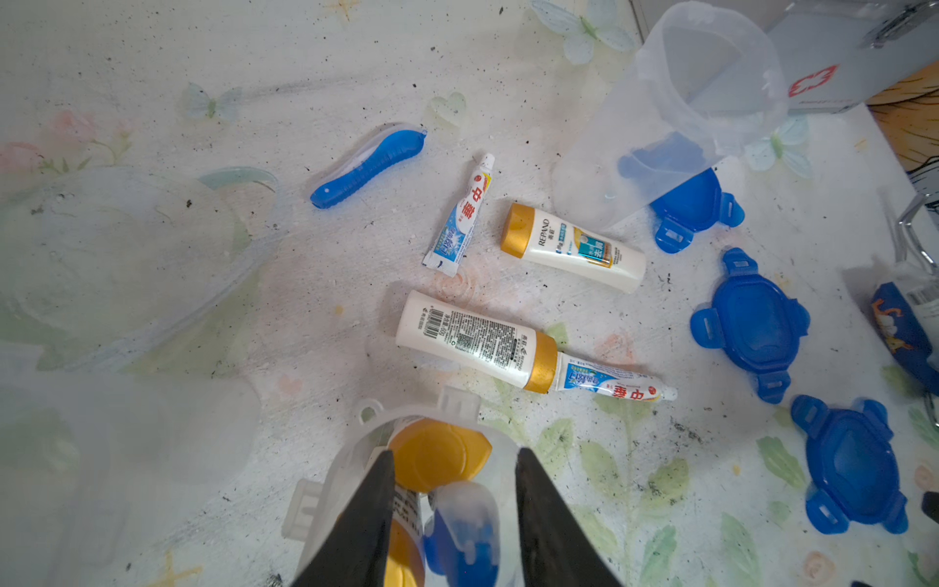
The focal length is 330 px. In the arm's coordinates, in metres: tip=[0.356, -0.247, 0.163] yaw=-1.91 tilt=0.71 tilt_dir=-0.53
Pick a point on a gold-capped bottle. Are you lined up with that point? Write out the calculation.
Gold-capped bottle: at (433, 458)
Going straight down, the gripper lands at: (446, 444)
Gap right in the picture ≈ -0.005 m
Gap up in the picture ≈ -0.004 m
Picture right, in the arm's axes = (cos(yaw), sin(yaw)) = (cos(-1.91), sin(-1.91)) = (-0.333, -0.943)
Picture up, in the arm's axes = (-sin(yaw), cos(yaw)) = (0.943, -0.333)
Move = gap right × picture right + gap up × picture up = -0.005 × (-0.333, -0.943) + (-0.004) × (0.943, -0.333) = (-0.002, 0.006) m
Goal = tip + move = (0.356, -0.247) + (-0.002, 0.006) = (0.354, -0.241) m
Length of the move = √((-0.002)² + 0.006²) = 0.006 m
Lined up (within 0.02 m)? 0.006 < 0.02, so yes
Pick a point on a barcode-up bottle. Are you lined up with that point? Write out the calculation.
Barcode-up bottle: at (473, 338)
Going straight down, the gripper lands at: (446, 444)
Gap right in the picture ≈ 0.030 m
Gap up in the picture ≈ 0.045 m
Picture right, in the arm's axes = (cos(yaw), sin(yaw)) = (cos(-1.91), sin(-1.91)) = (-0.333, -0.943)
Picture up, in the arm's axes = (-sin(yaw), cos(yaw)) = (0.943, -0.333)
Move = gap right × picture right + gap up × picture up = 0.030 × (-0.333, -0.943) + 0.045 × (0.943, -0.333) = (0.032, -0.043) m
Goal = tip + move = (0.356, -0.247) + (0.032, -0.043) = (0.388, -0.290) m
Length of the move = √(0.032² + (-0.043)²) = 0.054 m
Lined up (within 0.02 m)? 0.054 ≥ 0.02, so no
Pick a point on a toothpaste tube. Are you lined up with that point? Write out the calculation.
Toothpaste tube: at (614, 385)
Going straight down, the gripper lands at: (446, 444)
Gap right in the picture ≈ 0.139 m
Gap up in the picture ≈ 0.014 m
Picture right, in the arm's axes = (cos(yaw), sin(yaw)) = (cos(-1.91), sin(-1.91)) = (-0.333, -0.943)
Picture up, in the arm's axes = (-sin(yaw), cos(yaw)) = (0.943, -0.333)
Move = gap right × picture right + gap up × picture up = 0.139 × (-0.333, -0.943) + 0.014 × (0.943, -0.333) = (-0.033, -0.136) m
Goal = tip + move = (0.356, -0.247) + (-0.033, -0.136) = (0.323, -0.383) m
Length of the move = √((-0.033)² + (-0.136)²) = 0.140 m
Lined up (within 0.02 m)? 0.140 ≥ 0.02, so no
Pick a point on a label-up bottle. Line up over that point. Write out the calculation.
Label-up bottle: at (574, 248)
Going straight down, the gripper lands at: (446, 444)
Gap right in the picture ≈ 0.111 m
Gap up in the picture ≈ 0.111 m
Picture right, in the arm's axes = (cos(yaw), sin(yaw)) = (cos(-1.91), sin(-1.91)) = (-0.333, -0.943)
Picture up, in the arm's axes = (-sin(yaw), cos(yaw)) = (0.943, -0.333)
Move = gap right × picture right + gap up × picture up = 0.111 × (-0.333, -0.943) + 0.111 × (0.943, -0.333) = (0.068, -0.142) m
Goal = tip + move = (0.356, -0.247) + (0.068, -0.142) = (0.424, -0.389) m
Length of the move = √(0.068² + (-0.142)²) = 0.157 m
Lined up before moving (within 0.02 m)? 0.157 ≥ 0.02, so no
